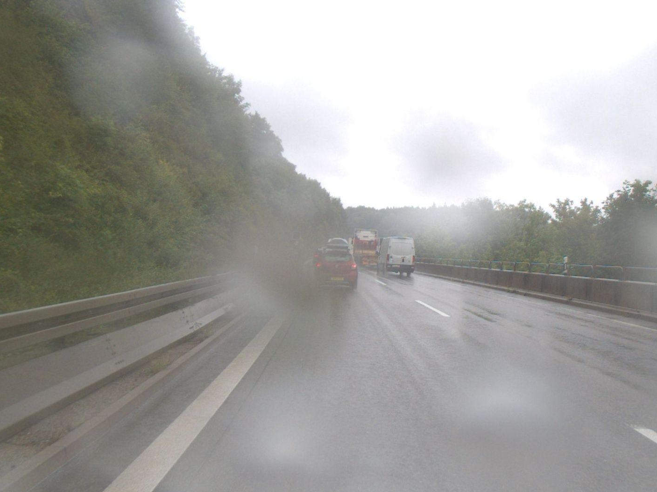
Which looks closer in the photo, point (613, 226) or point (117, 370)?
point (117, 370)

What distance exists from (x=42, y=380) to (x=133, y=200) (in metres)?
15.8

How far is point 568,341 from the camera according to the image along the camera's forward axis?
87.3ft

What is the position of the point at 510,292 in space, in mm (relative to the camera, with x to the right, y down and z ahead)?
(7464, 1831, 30602)

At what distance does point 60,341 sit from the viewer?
752 centimetres

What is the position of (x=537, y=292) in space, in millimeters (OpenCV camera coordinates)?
(7954, 1703, 28342)

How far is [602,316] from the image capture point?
1883cm

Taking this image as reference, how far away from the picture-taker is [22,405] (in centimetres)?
609

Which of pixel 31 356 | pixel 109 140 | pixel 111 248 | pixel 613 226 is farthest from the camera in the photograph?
pixel 613 226

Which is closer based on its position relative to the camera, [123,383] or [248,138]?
[123,383]

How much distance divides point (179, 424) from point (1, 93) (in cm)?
1295

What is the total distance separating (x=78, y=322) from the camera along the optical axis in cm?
788

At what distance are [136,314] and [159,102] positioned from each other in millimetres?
31199

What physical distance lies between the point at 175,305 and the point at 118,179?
1133 centimetres

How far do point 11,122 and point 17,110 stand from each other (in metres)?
0.42

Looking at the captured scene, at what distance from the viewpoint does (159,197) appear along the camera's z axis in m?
25.7

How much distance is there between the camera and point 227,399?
7.76 m

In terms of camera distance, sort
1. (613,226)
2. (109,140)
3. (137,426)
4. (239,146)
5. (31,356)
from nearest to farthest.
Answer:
(137,426) → (31,356) → (109,140) → (613,226) → (239,146)

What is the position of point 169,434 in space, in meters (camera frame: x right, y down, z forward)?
(-1.32, 1.50, 6.36)

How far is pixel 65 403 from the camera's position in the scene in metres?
6.76

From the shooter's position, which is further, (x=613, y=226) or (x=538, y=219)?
(x=538, y=219)

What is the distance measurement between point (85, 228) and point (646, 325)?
1334cm

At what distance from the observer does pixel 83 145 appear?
22970mm
